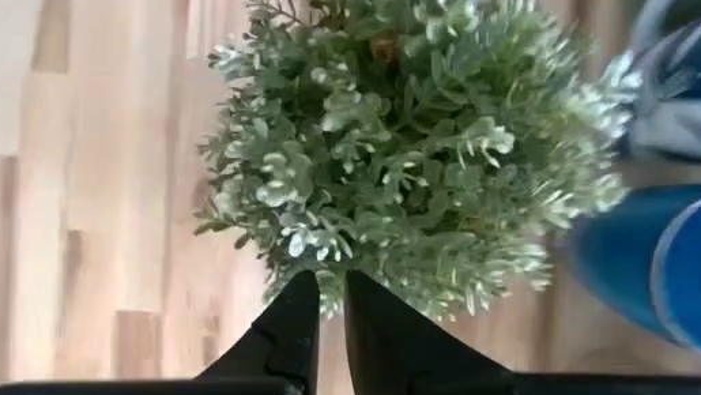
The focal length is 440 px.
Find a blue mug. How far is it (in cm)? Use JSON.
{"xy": [645, 247], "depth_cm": 21.7}
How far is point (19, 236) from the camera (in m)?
0.36
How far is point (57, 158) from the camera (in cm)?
35.9
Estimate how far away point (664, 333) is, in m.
0.22
